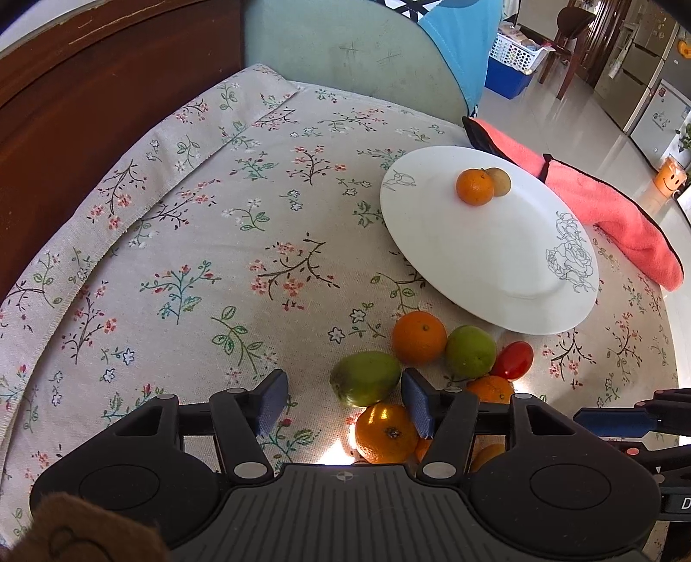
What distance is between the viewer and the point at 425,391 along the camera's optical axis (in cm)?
11.0

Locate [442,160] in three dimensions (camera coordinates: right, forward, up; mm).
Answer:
(91, 275, 131)

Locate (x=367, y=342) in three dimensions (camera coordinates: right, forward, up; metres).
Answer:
(0.012, 0.185, -0.025)

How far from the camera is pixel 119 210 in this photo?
0.19 meters

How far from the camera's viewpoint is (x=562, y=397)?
17.7 centimetres

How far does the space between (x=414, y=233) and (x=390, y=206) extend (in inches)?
1.09

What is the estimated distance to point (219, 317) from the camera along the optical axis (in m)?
0.18

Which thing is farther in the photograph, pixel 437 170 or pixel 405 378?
pixel 437 170

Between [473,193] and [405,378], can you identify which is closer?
[405,378]

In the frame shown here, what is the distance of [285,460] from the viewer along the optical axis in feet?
0.48

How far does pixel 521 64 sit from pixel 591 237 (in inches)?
59.36

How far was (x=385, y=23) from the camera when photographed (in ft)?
0.90

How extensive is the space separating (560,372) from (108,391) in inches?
11.56

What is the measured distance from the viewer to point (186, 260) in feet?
0.65

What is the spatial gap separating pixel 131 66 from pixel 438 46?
0.32 meters

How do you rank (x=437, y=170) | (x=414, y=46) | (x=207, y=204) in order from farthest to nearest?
(x=414, y=46) > (x=437, y=170) > (x=207, y=204)

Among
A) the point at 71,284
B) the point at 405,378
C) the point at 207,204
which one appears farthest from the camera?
the point at 207,204

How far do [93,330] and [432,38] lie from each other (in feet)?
1.41

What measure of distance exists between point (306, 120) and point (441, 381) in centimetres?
30.2

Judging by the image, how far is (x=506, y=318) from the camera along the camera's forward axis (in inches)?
7.44

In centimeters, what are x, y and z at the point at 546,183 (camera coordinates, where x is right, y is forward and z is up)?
(21.2, 27.9, 12.3)

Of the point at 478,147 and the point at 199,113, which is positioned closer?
the point at 199,113

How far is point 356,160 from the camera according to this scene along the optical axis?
0.28 meters
